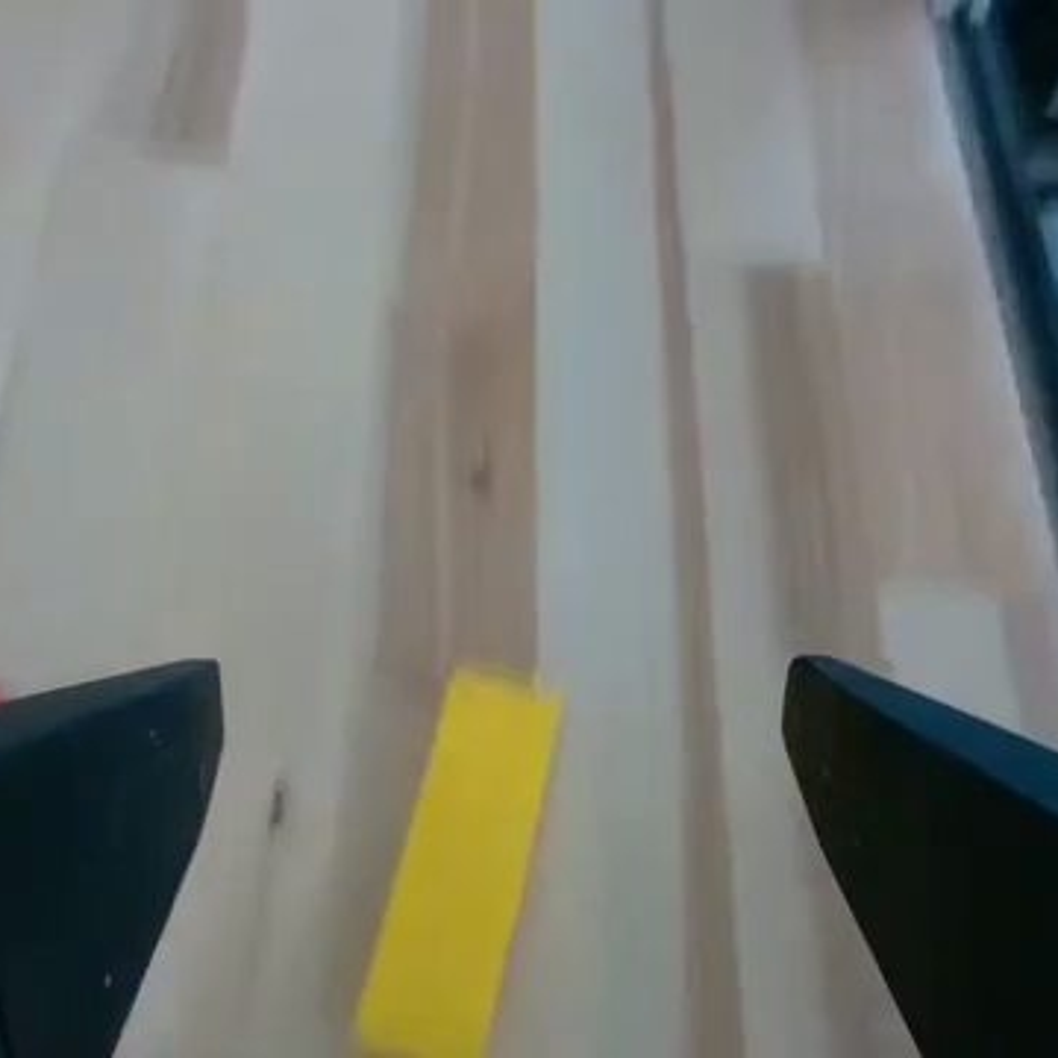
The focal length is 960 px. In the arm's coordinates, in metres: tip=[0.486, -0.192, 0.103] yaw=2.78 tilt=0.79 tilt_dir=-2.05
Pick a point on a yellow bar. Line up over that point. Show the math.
Yellow bar: pixel (465, 862)
Going straight down, the gripper lands at: (418, 820)
Offset right in the image ~ 0.009 m
Offset up in the image ~ -0.007 m
Image right, in the arm's axes = (cos(yaw), sin(yaw)) = (cos(2.78), sin(2.78)) = (-0.935, 0.354)
Image up, in the arm's axes = (-sin(yaw), cos(yaw)) = (-0.354, -0.935)
Move = offset right * image right + offset up * image up = 0.009 * (-0.935, 0.354) + (-0.007) * (-0.354, -0.935) = (-0.006, 0.010) m
Target = tip + move = (0.486, -0.192) + (-0.006, 0.010) = (0.480, -0.182) m
Distance to move = sqrt((-0.006)**2 + 0.010**2) = 0.012 m
Lined up before moving (within 0.02 m)? 0.012 < 0.02, so yes
